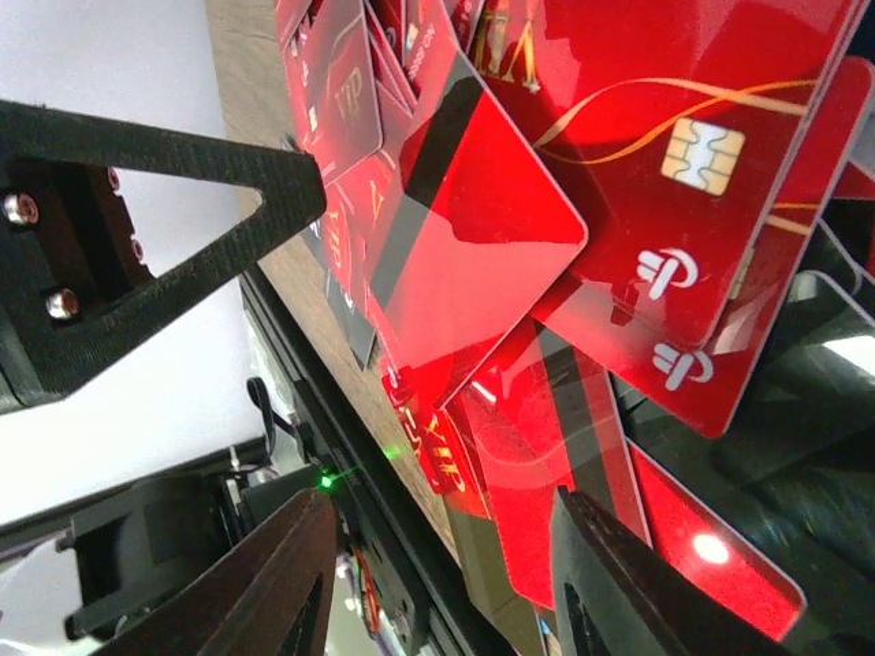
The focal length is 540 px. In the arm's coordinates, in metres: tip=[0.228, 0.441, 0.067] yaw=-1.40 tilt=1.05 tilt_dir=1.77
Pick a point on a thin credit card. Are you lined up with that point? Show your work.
Thin credit card: pixel (697, 383)
Where the gripper would land if lowered vertically: (598, 453)
Offset right in the picture: about 0.018 m
Offset up in the picture: about 0.027 m
Picture right, in the arm's axes = (cos(yaw), sin(yaw)) = (cos(-1.40), sin(-1.40)) = (0.170, -0.985)
Picture up, in the arm's axes = (-sin(yaw), cos(yaw)) = (0.985, 0.170)
Move = offset right * picture right + offset up * picture up = 0.018 * (0.170, -0.985) + 0.027 * (0.985, 0.170) = (0.030, -0.013) m
Target = tip + move = (0.228, 0.441) + (0.030, -0.013) = (0.258, 0.428) m
Length of the move = sqrt(0.030^2 + (-0.013)^2) = 0.033 m
Lined up (within 0.02 m)? 0.033 >= 0.02, so no
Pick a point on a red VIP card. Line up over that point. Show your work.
Red VIP card: pixel (666, 112)
Where the gripper would land if lowered vertically: (598, 453)
Offset right in the picture: about 0.003 m
Offset up in the picture: about 0.066 m
Picture right, in the arm's axes = (cos(yaw), sin(yaw)) = (cos(-1.40), sin(-1.40)) = (0.170, -0.985)
Picture up, in the arm's axes = (-sin(yaw), cos(yaw)) = (0.985, 0.170)
Move = offset right * picture right + offset up * picture up = 0.003 * (0.170, -0.985) + 0.066 * (0.985, 0.170) = (0.066, 0.008) m
Target = tip + move = (0.228, 0.441) + (0.066, 0.008) = (0.294, 0.449) m
Length of the move = sqrt(0.066^2 + 0.008^2) = 0.066 m
Lined up before the move (within 0.02 m)? 0.066 >= 0.02, so no
